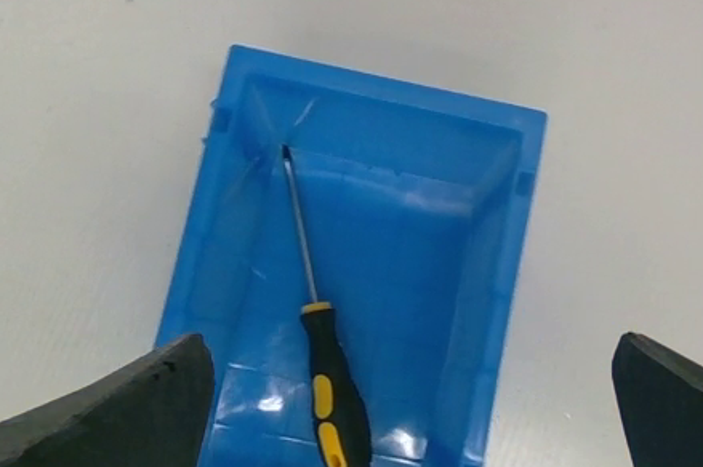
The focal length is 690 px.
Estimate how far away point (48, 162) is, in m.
0.41
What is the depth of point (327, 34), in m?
0.43
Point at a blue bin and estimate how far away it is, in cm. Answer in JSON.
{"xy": [417, 154], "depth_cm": 38.4}
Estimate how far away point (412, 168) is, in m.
0.41
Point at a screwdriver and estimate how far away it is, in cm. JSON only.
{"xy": [337, 400], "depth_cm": 38.2}
